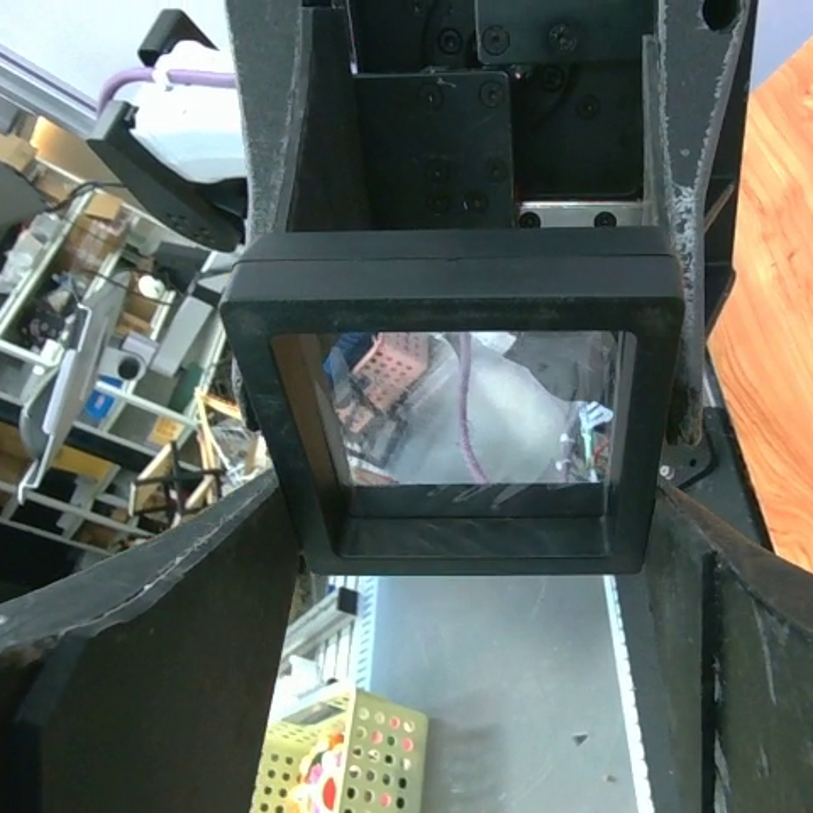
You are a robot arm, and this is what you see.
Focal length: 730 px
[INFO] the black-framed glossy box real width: 67 mm
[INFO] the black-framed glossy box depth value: 103 mm
